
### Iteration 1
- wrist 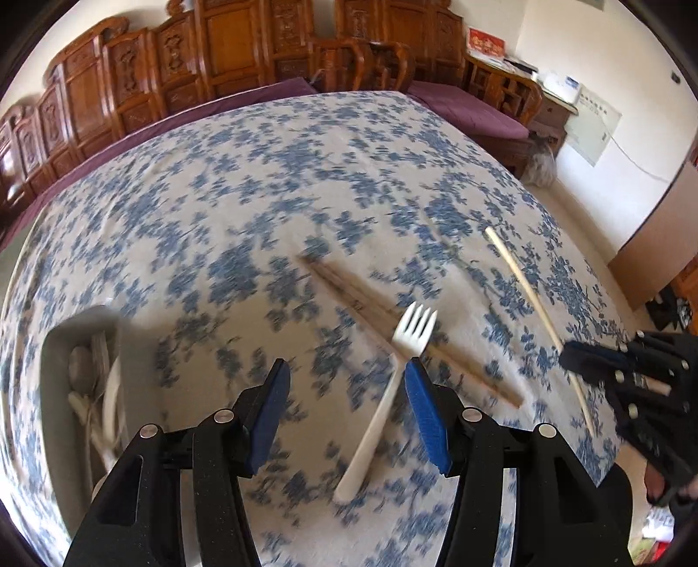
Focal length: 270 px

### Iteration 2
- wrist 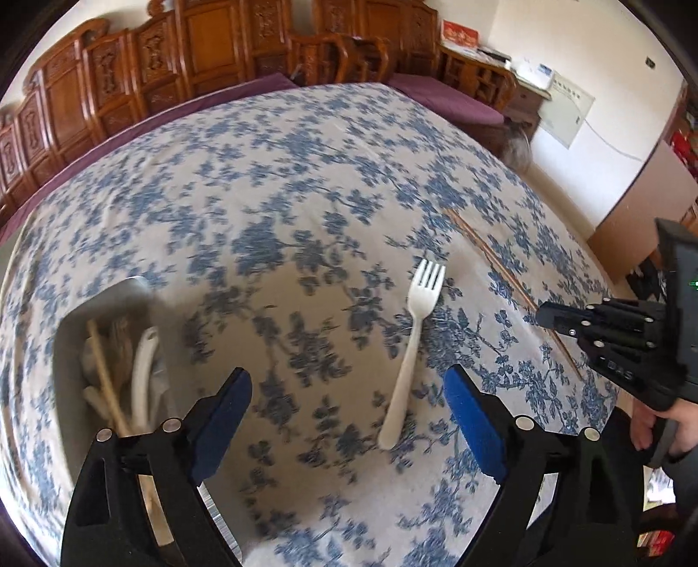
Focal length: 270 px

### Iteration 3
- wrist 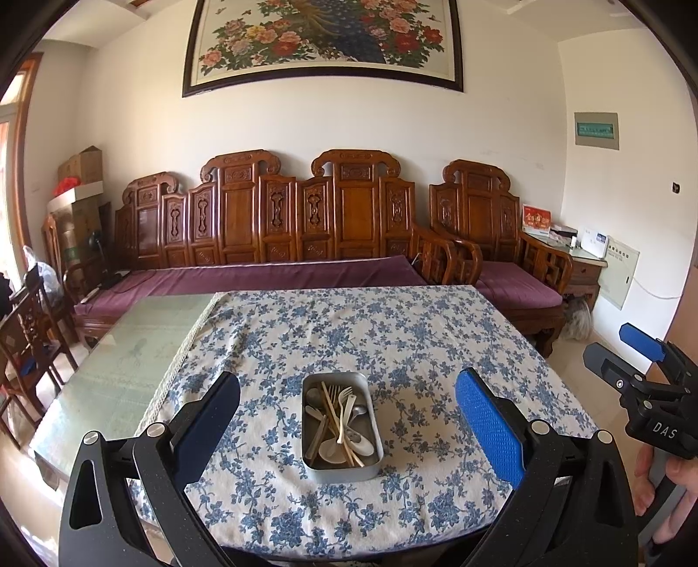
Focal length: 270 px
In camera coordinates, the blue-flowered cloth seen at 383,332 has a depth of 72cm.
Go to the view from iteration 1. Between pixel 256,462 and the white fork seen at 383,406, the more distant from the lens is the white fork seen at 383,406.
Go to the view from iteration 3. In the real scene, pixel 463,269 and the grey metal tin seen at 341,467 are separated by 107cm, point to point.
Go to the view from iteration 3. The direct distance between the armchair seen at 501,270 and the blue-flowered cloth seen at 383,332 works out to 111cm.
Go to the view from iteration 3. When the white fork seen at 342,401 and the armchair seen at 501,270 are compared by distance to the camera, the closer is the white fork.
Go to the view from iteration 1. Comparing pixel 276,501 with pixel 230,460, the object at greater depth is pixel 276,501.
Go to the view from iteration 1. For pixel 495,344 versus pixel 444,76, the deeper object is pixel 444,76.
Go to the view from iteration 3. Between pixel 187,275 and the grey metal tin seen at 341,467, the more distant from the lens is pixel 187,275.
